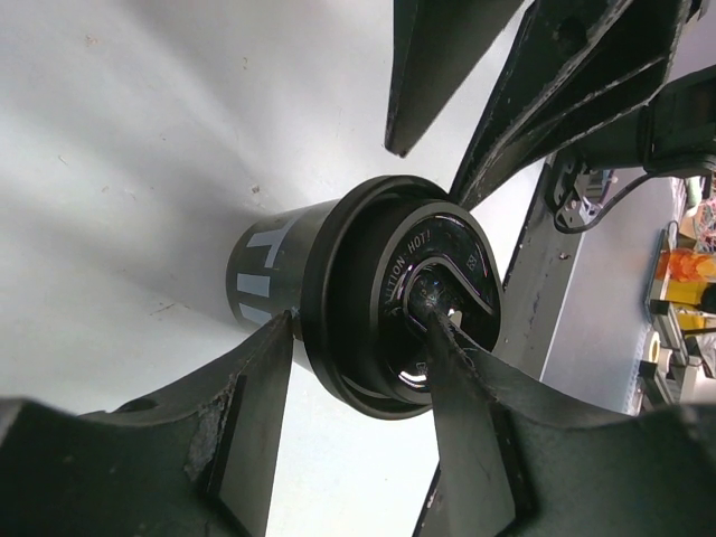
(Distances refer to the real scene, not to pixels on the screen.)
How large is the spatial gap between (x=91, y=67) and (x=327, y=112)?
11.6cm

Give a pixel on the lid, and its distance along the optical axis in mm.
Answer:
[439,293], 153 mm

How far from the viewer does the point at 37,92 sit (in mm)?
152

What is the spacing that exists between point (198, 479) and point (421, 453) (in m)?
0.291

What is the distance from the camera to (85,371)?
16.9cm

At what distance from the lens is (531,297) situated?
0.431 meters

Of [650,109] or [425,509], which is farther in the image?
[650,109]

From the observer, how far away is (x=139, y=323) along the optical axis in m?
0.182

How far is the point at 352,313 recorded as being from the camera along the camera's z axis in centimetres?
13.1

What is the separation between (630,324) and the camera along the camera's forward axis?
2.259 feet

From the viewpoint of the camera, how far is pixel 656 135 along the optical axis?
41.4 centimetres

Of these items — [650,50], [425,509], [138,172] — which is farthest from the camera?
[425,509]

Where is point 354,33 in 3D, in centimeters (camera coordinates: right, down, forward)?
(-0.4, -13.9, 25.3)

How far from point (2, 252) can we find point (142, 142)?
0.064 meters

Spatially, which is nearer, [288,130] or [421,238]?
[421,238]

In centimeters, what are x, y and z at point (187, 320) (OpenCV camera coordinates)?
(-7.9, 2.2, 19.6)

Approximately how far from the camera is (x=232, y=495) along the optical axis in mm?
82

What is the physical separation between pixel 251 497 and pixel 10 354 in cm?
11.6
